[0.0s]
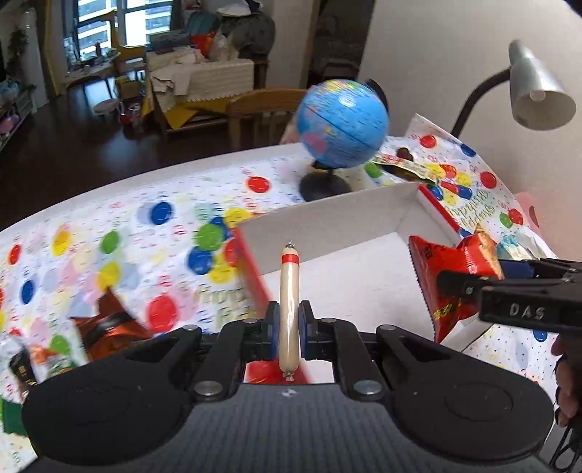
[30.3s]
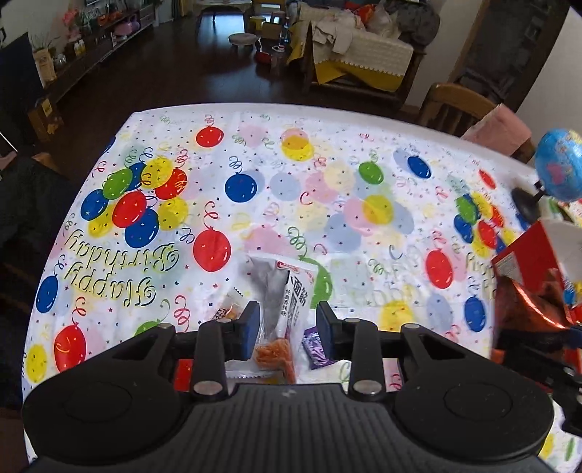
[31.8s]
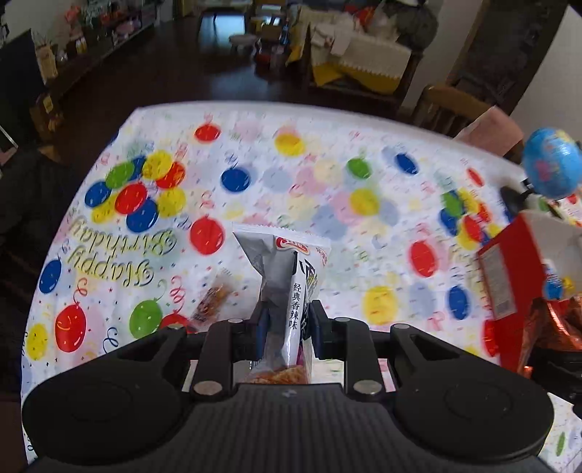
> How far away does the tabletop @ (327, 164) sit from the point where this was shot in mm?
380 mm.
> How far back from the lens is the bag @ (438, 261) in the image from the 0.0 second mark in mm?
198 mm.
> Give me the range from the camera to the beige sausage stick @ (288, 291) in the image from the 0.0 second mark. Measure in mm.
150 mm.
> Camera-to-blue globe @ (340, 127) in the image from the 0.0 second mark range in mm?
330 mm.
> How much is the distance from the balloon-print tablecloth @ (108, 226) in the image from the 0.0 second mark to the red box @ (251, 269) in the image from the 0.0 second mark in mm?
299 mm.
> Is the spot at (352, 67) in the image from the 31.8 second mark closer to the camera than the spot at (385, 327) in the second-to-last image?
No.
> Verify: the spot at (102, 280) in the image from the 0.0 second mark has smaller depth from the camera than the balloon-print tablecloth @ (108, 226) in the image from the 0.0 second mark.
Yes.
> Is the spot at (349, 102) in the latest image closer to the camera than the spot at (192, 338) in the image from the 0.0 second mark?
No.
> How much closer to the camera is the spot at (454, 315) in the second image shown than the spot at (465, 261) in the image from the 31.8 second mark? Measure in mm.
61 mm.
